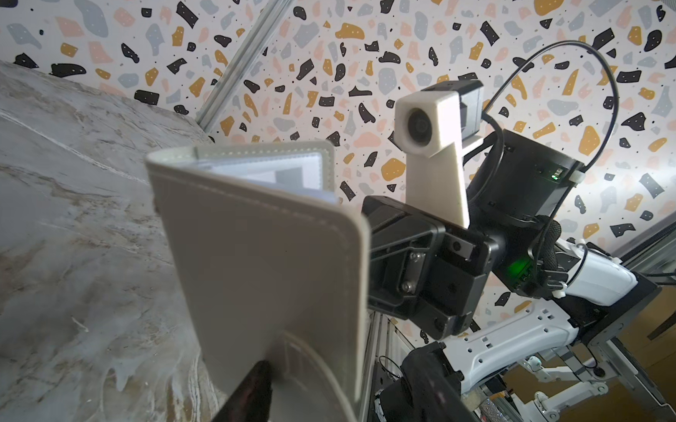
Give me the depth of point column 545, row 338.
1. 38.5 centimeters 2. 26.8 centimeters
1

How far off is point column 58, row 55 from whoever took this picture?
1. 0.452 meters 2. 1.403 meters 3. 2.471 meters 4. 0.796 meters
1

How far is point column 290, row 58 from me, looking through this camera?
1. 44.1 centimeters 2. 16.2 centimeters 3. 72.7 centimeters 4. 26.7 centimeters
3

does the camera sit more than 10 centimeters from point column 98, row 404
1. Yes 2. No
1

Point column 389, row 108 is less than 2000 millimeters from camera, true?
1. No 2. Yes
2

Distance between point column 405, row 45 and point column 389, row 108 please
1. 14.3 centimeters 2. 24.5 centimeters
1

